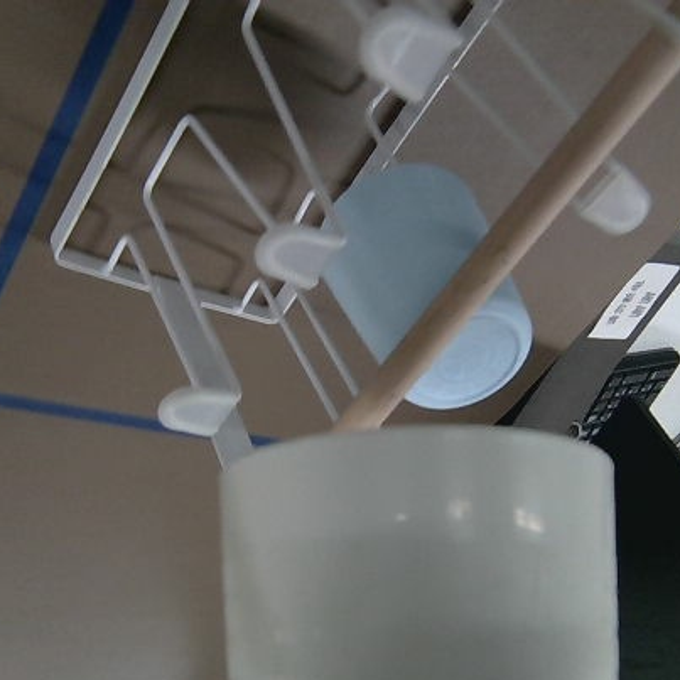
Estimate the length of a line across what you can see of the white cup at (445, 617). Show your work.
Real size ≈ 6.3 cm
Opposite edges: (226, 617), (616, 617)
Size in the image = 616 - 226 = 390 px
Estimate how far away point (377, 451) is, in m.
0.111
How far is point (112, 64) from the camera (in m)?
0.324
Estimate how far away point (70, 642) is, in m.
0.637
